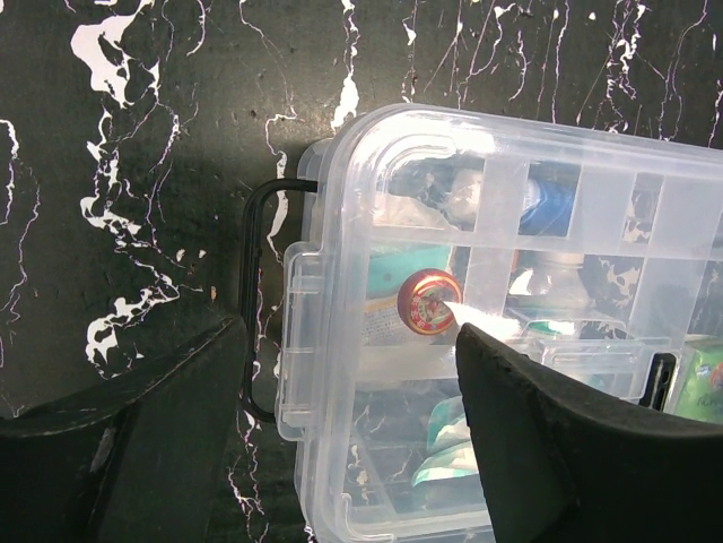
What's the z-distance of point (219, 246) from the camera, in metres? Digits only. 0.254
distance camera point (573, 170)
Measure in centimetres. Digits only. 15.1
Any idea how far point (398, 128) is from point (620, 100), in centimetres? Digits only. 24.9
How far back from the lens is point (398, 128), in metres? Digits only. 0.135
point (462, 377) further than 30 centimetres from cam nope
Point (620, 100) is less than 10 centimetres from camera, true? nope
